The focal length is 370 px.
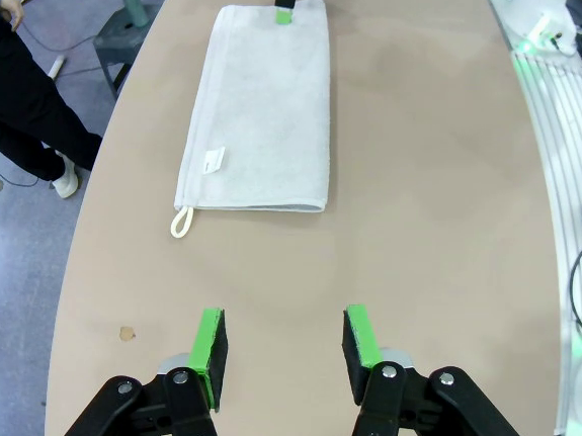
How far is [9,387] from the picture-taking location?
1.119 m

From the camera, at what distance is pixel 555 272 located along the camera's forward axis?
363mm

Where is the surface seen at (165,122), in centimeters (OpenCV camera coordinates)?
(-16.4, -12.6, 45.2)

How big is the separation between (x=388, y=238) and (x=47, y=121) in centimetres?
110.2

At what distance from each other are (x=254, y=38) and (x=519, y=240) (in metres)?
0.454

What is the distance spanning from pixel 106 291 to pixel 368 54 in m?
0.465

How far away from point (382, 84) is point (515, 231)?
25.6 centimetres

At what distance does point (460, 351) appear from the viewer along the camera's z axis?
1.115 ft

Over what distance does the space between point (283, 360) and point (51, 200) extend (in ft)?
5.063

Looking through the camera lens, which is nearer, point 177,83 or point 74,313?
point 74,313

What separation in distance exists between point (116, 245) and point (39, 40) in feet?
7.988

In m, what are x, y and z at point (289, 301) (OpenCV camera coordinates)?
(-0.001, 0.085, 0.366)

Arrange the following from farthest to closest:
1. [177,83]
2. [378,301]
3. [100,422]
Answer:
[177,83] > [378,301] > [100,422]

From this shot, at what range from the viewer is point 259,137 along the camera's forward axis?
436 mm

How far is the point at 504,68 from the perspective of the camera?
0.477 metres

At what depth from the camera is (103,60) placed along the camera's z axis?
49.35 inches

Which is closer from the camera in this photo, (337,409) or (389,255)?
(337,409)

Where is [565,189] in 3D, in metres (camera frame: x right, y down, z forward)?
(0.515, -0.057, 0.553)

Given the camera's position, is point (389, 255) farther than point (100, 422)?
Yes

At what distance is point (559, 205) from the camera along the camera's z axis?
54.2cm

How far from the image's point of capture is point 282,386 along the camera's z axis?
33.5 cm

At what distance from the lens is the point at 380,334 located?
351 mm

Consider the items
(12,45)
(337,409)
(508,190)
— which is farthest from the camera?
(12,45)
